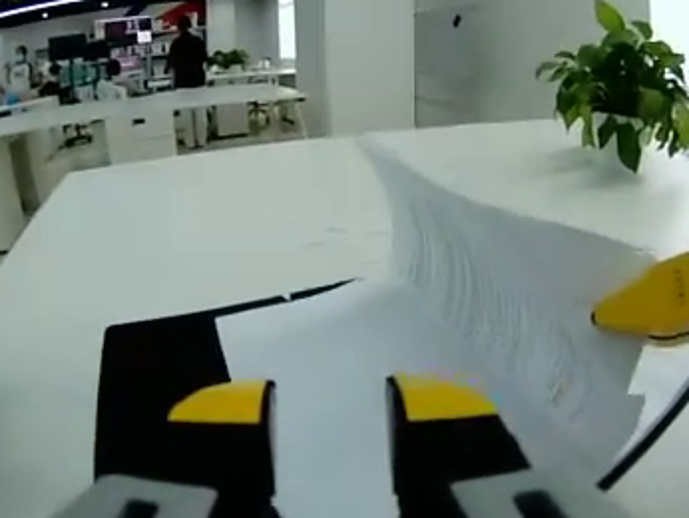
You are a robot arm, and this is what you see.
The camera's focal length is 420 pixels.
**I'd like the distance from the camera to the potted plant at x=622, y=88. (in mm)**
673 mm

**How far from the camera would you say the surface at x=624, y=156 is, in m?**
0.697 m

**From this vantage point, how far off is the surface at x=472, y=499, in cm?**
6.3 cm

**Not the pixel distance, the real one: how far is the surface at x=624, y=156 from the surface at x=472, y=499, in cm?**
86.9 cm

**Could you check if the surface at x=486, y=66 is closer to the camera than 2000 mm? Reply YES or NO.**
NO

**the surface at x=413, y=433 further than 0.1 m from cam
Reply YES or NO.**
NO

